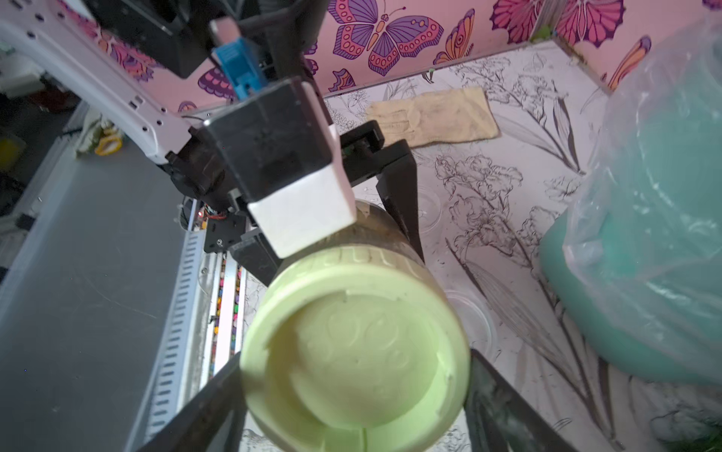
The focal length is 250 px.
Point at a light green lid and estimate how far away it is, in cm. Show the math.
Pixel: (354, 356)
Edge pixels: (243, 348), (468, 348)
Span in pixels = 468 − 243 = 225 px
Real span ≈ 7.4 cm
Distance = focal length × real span / span in pixels = 250 × 7.4 / 225 = 8.2 cm
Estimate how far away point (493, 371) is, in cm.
8.1
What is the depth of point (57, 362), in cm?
40.9
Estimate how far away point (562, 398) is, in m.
0.290
